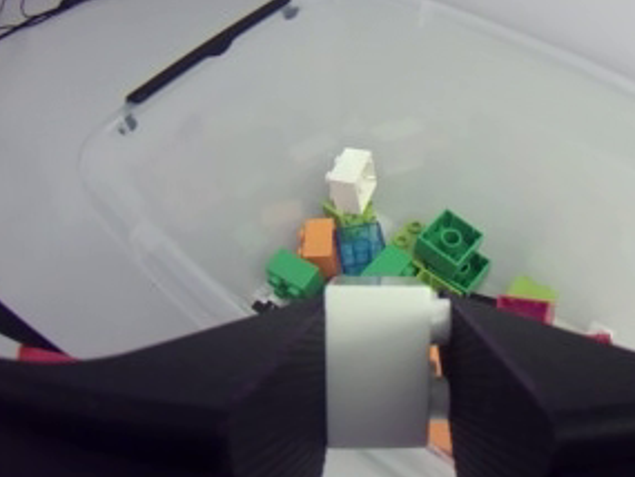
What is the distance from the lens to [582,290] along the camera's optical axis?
27.8cm

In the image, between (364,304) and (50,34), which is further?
(50,34)

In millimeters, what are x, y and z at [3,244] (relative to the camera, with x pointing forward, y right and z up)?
(430, -310, -16)

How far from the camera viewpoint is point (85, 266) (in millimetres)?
401

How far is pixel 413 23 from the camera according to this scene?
244mm

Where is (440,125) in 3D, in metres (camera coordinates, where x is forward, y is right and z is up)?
(0.277, 0.069, 0.064)

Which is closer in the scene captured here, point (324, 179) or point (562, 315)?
point (562, 315)

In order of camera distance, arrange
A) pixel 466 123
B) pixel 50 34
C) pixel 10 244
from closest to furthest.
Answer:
1. pixel 466 123
2. pixel 10 244
3. pixel 50 34

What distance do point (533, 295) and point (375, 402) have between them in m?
0.229

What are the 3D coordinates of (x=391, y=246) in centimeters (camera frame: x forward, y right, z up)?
(32.7, 4.7, -0.5)

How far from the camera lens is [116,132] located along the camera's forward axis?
0.721 feet

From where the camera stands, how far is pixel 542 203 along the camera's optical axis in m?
0.259

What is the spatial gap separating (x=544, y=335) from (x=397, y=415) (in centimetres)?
3.9

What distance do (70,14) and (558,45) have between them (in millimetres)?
717

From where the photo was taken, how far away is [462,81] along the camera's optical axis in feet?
0.807

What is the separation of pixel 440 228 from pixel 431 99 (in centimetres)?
9.2

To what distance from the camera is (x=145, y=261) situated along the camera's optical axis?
177 millimetres

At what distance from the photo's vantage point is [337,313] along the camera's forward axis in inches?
3.97

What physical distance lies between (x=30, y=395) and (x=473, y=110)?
25.1cm

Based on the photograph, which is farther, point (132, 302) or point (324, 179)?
point (132, 302)

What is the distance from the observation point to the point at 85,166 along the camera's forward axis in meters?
0.208

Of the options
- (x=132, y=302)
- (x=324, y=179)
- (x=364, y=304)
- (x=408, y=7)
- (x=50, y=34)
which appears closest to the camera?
(x=364, y=304)

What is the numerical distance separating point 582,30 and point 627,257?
12.30 inches
